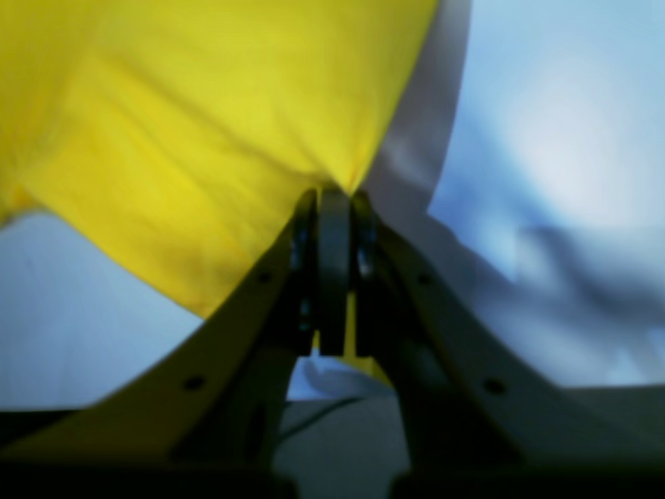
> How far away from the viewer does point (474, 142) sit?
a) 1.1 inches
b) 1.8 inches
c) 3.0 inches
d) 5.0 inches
d
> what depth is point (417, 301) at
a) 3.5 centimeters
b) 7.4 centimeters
b
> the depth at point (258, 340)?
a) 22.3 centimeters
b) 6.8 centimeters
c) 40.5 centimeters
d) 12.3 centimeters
b
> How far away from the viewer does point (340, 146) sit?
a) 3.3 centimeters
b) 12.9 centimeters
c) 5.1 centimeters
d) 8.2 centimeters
b
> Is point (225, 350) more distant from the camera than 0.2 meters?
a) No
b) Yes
a
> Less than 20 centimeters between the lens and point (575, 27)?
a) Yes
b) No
a
